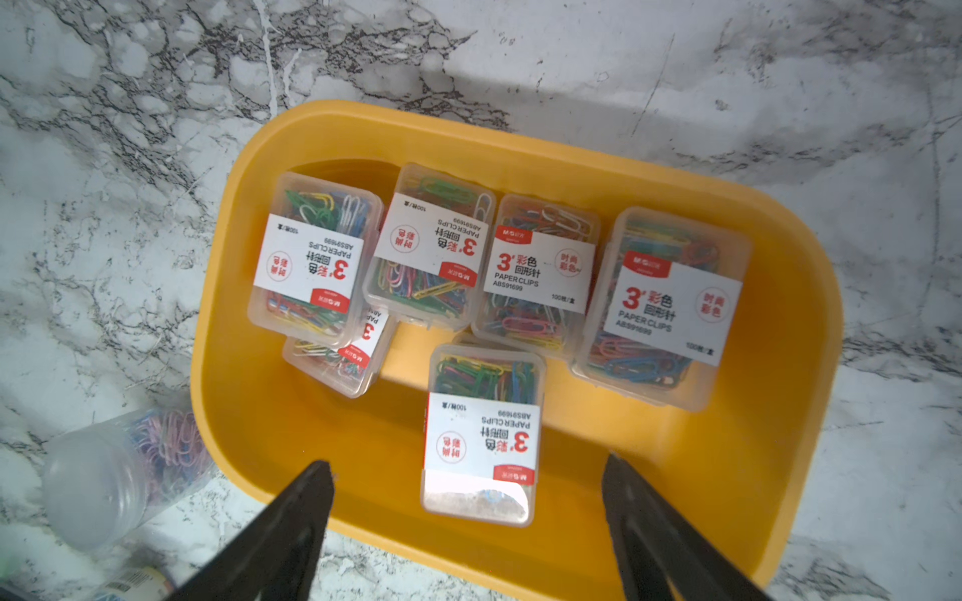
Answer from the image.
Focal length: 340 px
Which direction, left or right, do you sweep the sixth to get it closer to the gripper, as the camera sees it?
right
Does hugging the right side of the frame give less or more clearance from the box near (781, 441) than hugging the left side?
less
